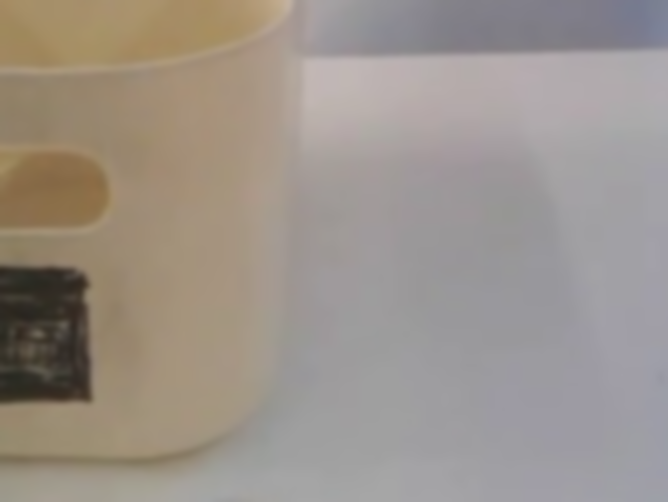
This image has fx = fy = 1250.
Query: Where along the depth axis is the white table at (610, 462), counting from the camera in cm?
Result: 42 cm
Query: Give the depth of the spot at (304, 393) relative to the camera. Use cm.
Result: 45 cm
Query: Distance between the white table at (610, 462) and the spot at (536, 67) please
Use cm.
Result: 35 cm
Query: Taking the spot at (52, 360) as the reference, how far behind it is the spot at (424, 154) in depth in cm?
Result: 24 cm
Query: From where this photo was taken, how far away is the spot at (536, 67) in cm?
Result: 72 cm
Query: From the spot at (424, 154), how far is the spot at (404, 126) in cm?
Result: 4 cm
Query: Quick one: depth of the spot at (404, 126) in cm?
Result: 65 cm
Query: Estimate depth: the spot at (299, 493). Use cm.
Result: 41 cm
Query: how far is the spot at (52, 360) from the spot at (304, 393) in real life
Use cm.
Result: 11 cm
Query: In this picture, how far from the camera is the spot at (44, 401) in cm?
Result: 39 cm
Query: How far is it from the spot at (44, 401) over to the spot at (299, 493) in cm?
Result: 9 cm
